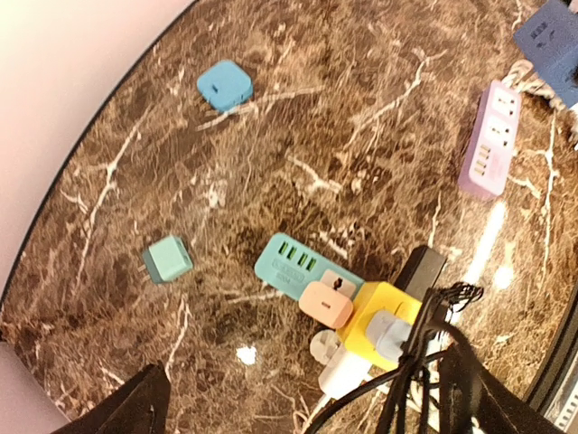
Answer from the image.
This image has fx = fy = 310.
Which would survive longer if the image were gradually cropped from the left: the teal power strip or the yellow socket cube @ column 376, row 296? Format: JSON
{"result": "the yellow socket cube"}
If someone pokes the left side of the yellow socket cube @ column 376, row 296 from the camera's perspective, does it slide closer or farther with respect to the teal power strip? Format: JSON
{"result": "farther"}
